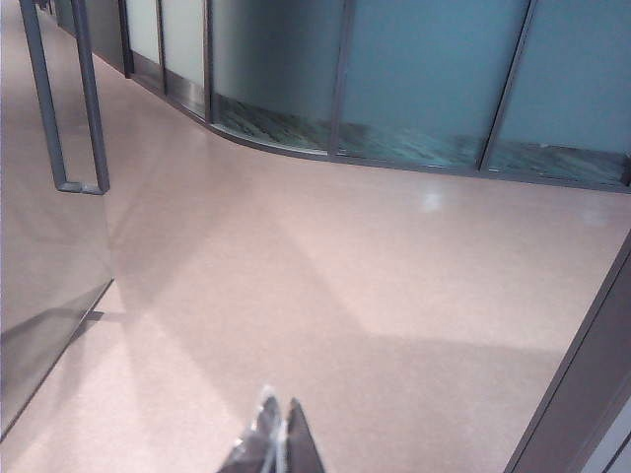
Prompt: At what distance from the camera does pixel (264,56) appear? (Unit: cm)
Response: ~252.5 centimeters

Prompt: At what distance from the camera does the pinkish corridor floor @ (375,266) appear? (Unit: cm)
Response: ~173.7 centimeters

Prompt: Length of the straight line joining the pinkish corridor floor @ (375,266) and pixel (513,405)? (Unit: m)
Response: ~0.698 meters

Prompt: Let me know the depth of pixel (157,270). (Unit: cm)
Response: ~155.5 centimeters

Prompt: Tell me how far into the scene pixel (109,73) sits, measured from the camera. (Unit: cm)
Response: ~375.1 centimeters

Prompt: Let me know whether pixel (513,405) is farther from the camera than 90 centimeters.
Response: Yes

